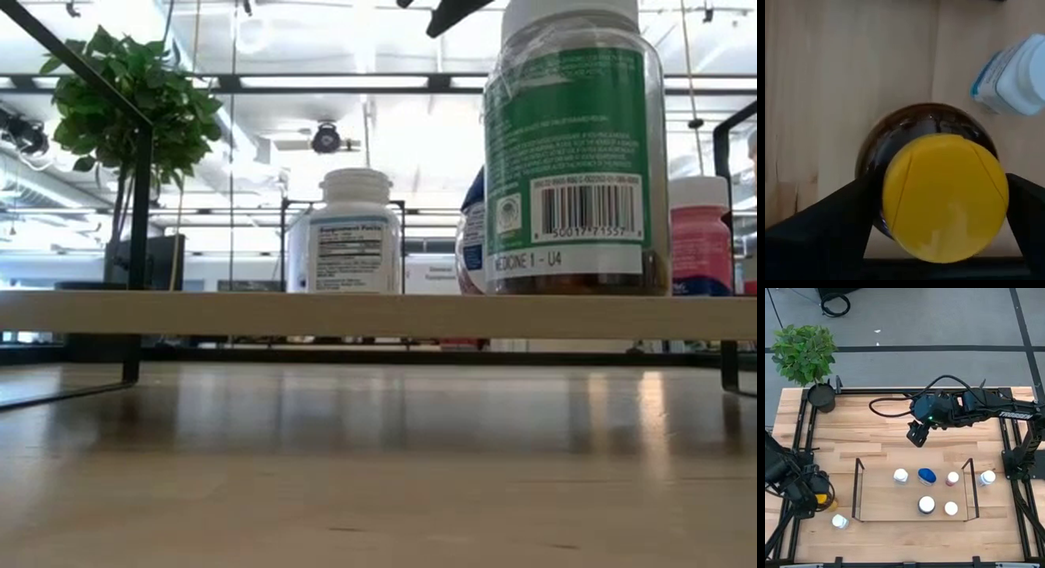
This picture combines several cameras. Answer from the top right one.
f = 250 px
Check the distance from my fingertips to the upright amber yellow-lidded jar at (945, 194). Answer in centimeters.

2.1

